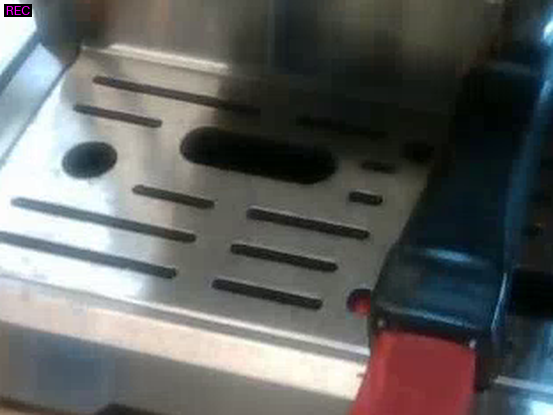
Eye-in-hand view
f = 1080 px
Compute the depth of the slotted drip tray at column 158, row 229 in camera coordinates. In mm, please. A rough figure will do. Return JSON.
{"value_mm": 372}
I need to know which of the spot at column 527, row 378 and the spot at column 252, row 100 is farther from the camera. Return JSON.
{"value": "spot at column 252, row 100"}
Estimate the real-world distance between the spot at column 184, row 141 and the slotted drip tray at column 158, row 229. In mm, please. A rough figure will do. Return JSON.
{"value_mm": 43}
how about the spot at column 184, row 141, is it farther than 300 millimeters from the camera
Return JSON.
{"value": true}
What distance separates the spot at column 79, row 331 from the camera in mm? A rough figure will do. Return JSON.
{"value_mm": 345}
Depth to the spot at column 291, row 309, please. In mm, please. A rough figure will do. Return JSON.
{"value_mm": 343}
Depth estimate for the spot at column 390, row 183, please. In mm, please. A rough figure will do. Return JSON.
{"value_mm": 376}
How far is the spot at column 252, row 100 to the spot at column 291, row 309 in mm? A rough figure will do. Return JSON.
{"value_mm": 99}
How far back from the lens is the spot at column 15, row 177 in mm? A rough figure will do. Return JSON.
{"value_mm": 396}
